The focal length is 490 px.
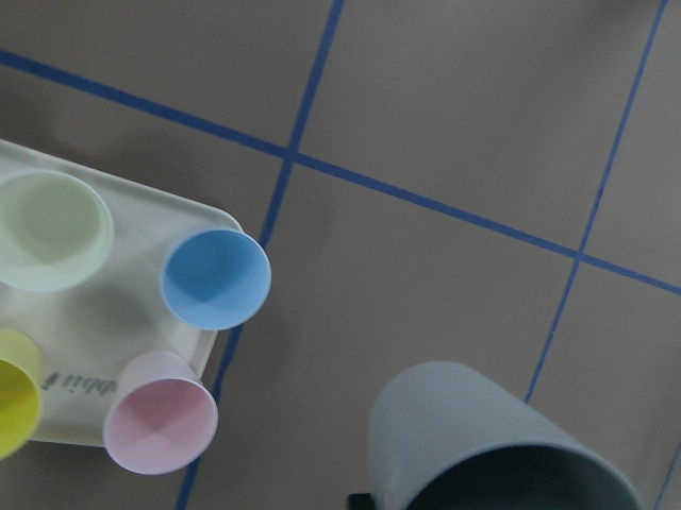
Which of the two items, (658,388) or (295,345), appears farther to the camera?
(658,388)

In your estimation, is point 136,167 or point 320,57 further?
point 320,57

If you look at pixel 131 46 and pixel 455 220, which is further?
pixel 455 220

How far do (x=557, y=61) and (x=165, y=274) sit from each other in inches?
18.58

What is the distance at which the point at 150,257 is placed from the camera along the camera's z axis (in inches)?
15.97

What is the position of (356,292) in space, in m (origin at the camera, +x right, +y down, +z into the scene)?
(0.016, 0.035, 0.498)

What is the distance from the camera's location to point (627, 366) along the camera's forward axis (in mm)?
706

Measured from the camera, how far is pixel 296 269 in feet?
1.528

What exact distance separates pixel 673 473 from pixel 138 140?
94.7 centimetres

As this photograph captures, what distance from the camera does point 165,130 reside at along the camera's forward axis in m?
0.395

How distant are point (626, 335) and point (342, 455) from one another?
44.2 cm

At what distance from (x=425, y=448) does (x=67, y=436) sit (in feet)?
1.214

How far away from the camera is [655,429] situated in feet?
2.526

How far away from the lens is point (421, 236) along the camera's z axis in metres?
0.517

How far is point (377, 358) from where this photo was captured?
52.3 cm

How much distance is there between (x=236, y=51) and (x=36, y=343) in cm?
28.2

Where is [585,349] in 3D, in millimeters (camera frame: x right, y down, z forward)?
(327, 122, 660)

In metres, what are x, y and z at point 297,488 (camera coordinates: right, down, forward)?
(-0.045, 0.240, 0.513)

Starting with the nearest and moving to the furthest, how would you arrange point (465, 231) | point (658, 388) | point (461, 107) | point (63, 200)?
point (63, 200)
point (461, 107)
point (465, 231)
point (658, 388)

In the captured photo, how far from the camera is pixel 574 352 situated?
652mm

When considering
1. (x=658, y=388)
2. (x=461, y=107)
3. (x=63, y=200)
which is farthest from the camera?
(x=658, y=388)

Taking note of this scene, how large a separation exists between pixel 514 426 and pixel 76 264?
0.312 m

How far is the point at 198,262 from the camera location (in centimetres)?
42.1
